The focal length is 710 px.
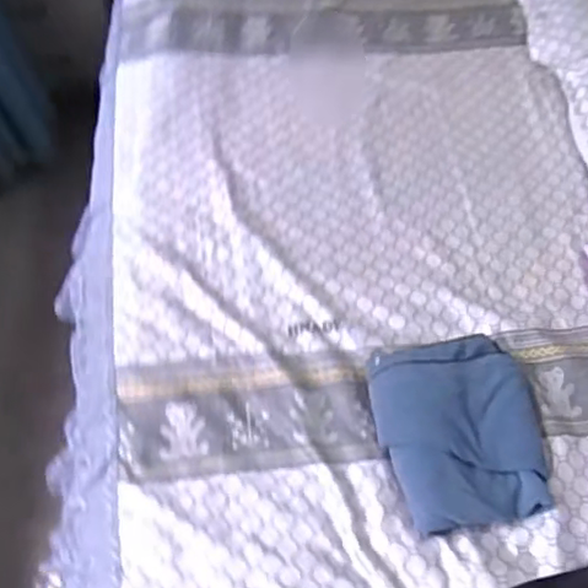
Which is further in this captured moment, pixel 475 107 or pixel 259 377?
pixel 475 107

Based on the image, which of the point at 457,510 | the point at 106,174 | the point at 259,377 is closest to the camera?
the point at 457,510

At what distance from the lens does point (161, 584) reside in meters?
1.014

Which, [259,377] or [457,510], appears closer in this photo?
[457,510]

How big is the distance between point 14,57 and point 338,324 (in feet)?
4.125

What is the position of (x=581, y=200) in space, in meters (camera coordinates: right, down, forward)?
(0.582, -0.186, 1.383)

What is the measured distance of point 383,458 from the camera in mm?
1071

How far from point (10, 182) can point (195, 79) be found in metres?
0.806

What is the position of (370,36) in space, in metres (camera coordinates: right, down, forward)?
(0.191, -0.585, 1.710)

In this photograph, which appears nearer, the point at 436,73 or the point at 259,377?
the point at 259,377

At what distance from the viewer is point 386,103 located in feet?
5.180

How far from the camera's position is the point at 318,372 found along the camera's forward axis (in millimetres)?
1198

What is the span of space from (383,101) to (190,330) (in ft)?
2.239

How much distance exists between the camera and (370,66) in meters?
1.646

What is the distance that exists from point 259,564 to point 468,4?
1.392 m

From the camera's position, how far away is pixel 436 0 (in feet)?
5.795

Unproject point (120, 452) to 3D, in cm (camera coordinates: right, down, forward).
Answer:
(-25.9, 25.3, 115.4)

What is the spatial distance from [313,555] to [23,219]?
4.948 feet

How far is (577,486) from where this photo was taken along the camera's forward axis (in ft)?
3.400

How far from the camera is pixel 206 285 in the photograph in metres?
1.325

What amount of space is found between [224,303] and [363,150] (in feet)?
1.500

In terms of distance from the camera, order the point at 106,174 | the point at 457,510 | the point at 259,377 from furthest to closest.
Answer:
the point at 106,174
the point at 259,377
the point at 457,510

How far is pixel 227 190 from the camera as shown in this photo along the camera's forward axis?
1446 millimetres
